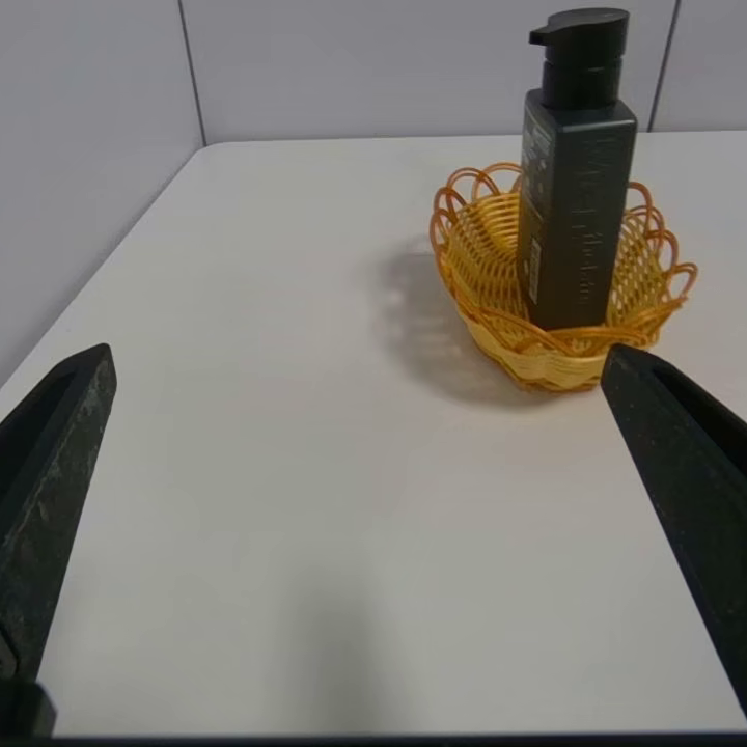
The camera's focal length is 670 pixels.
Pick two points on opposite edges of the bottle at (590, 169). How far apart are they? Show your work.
Physical size ≈ 4.8 cm
Edges: (523, 166), (629, 171)
Size in pixels = √((629 − 523)² + (171 − 166)²) = 106 px
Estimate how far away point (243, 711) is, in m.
0.22
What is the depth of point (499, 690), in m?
0.22
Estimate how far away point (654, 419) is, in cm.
10.6
